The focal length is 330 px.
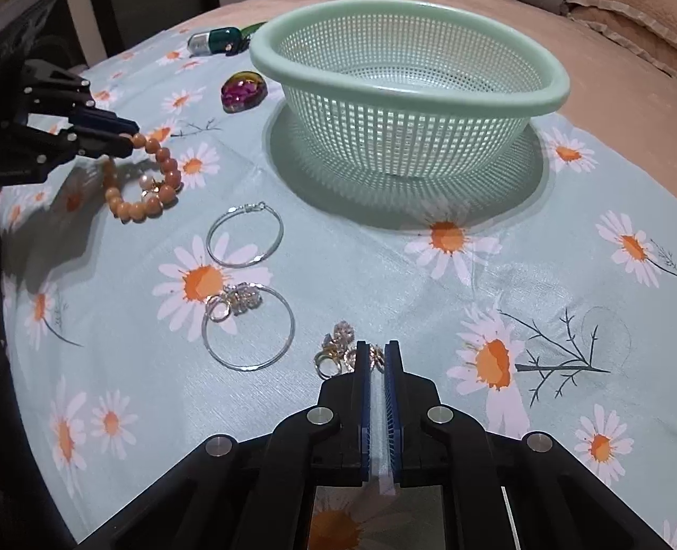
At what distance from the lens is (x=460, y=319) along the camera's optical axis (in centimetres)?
14.3

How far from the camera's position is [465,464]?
5.8 centimetres

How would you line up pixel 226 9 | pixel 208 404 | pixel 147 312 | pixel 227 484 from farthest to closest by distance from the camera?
pixel 226 9, pixel 147 312, pixel 208 404, pixel 227 484

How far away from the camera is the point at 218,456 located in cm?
6.6

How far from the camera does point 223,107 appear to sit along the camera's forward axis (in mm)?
255

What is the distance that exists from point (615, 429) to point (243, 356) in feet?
0.60

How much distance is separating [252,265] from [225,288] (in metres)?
0.02

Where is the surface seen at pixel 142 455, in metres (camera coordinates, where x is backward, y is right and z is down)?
(-0.115, -0.093, 0.083)

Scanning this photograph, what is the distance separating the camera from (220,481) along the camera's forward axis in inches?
2.30

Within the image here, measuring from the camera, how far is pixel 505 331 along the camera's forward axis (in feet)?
0.45

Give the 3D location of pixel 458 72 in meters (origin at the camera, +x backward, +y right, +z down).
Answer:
(-0.243, 0.106, -0.187)

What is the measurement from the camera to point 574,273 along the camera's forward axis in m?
0.15

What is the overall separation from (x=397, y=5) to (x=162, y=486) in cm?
34.0

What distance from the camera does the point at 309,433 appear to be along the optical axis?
2.87 inches

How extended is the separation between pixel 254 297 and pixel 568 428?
16.1cm

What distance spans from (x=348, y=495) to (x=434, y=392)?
0.06 meters

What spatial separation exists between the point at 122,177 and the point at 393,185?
8.43 inches

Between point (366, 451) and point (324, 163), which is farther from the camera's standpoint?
point (324, 163)

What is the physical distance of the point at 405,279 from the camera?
15.7cm

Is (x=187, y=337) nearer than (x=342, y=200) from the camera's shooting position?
Yes

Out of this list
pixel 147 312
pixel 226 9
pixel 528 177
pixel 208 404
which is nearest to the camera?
pixel 208 404

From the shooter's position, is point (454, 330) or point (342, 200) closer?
point (454, 330)

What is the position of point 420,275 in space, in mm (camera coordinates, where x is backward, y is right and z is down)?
(-158, 40, 0)
